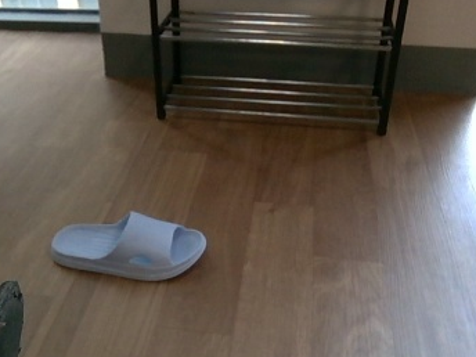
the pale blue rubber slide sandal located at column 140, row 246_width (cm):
10.0
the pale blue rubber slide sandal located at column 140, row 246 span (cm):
23.3
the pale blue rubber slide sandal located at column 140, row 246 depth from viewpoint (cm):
83.6
